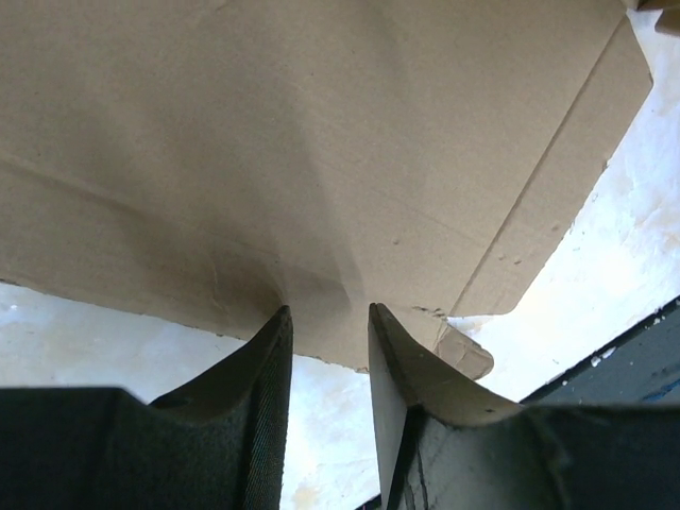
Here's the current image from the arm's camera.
1. How far is the spot at column 6, row 91 from where the picture was taken? Report lengths in inches. Answer in JSON.
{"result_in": 3.9}
2. How far is the spot at column 108, row 322 from where the picture was taken? Report lengths in inches. Answer in JSON.
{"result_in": 5.1}
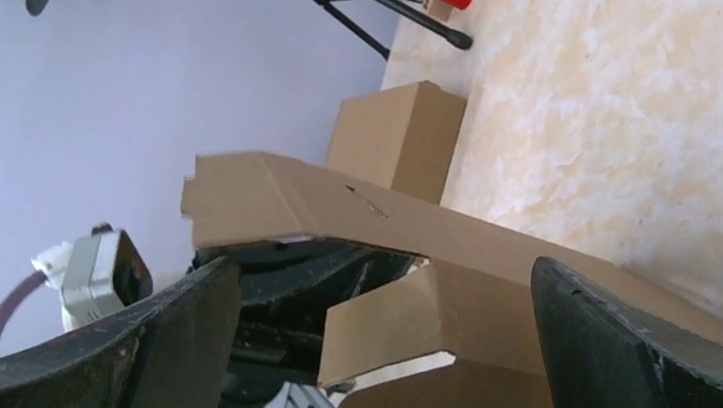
3. How far is the spot at column 586, row 83 from where the picture was taken? Report lengths in inches. Answer in JSON.
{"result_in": 16.0}
4. How far is the spot at column 271, row 349 from where the picture was taken? Report lengths in inches. Answer in JSON.
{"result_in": 11.1}
